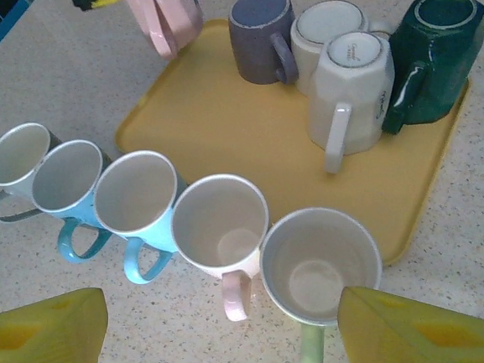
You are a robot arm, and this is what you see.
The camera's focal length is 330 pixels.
If the image were flipped horizontally, which would be further left, the dark green mug at <438, 33> or the purple mug at <261, 28>?
Answer: the dark green mug
Which way, left or right in the camera's view, would the dark green mug at <438, 33> move if kicked on the side turned away from the purple mug at <261, 28>?
Answer: left
If the pale mug at <320, 267> were shoved to the right across the picture, would it head toward the middle or the edge?
Answer: the edge
